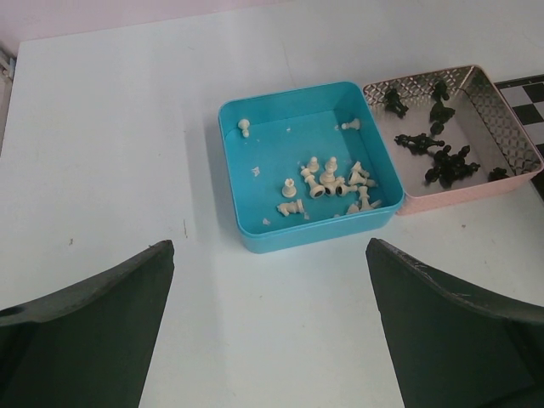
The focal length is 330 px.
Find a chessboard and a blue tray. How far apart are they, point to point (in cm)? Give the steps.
Chessboard: at (524, 93), depth ≈ 46.0 cm
Blue tray: at (295, 123), depth ≈ 46.4 cm
Gap across the image ≈ 32.3 cm
Depth gap = 46.4 − 46.0 = 0.4 cm
Straight-line distance = √(gap across the image² + depth gap²) = √(32.3² + 0.4²) = 32.3 cm
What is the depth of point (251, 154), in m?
0.445
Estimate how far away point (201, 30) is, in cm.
55.4
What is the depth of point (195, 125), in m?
0.472
